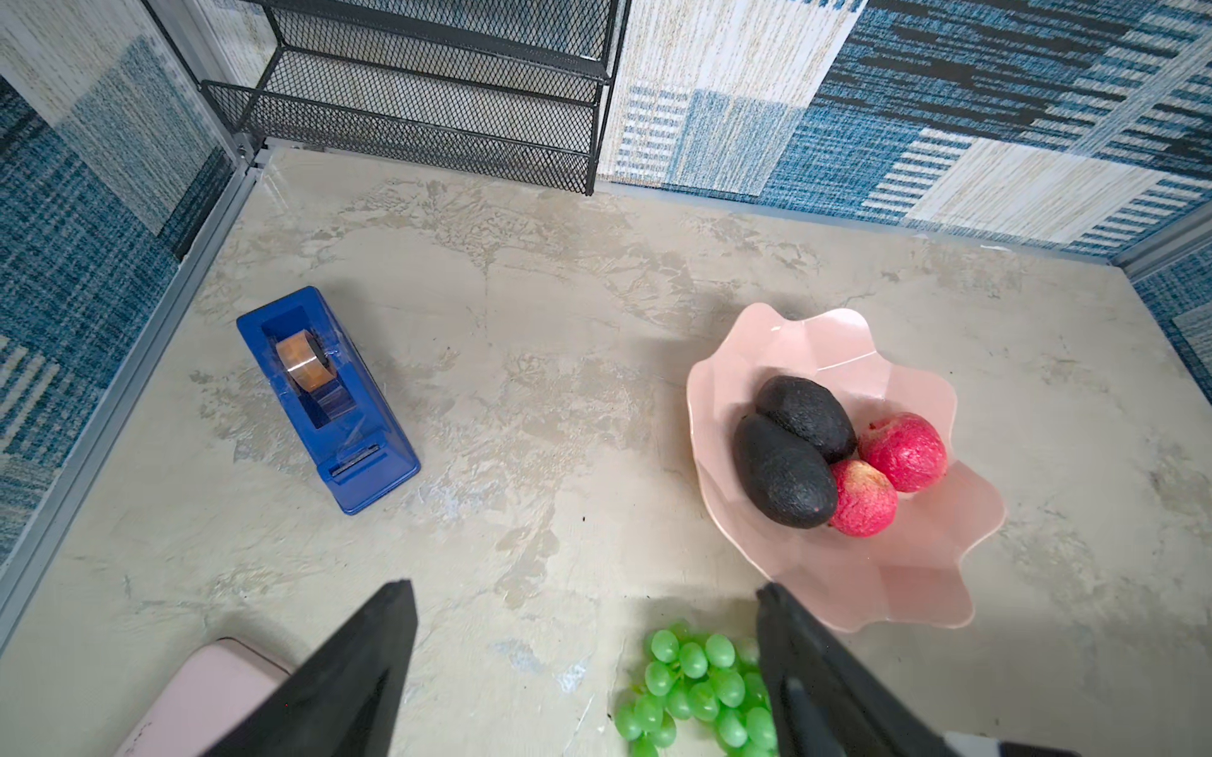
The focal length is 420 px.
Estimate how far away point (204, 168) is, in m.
0.473
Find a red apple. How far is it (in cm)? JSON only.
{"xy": [903, 448], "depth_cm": 33.4}
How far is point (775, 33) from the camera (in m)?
0.416
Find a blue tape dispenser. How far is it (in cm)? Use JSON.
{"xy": [308, 358], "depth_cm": 29.4}
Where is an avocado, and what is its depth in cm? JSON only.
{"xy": [789, 484], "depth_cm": 31.8}
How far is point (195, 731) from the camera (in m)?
0.235
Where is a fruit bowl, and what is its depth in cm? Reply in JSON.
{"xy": [890, 576], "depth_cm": 32.5}
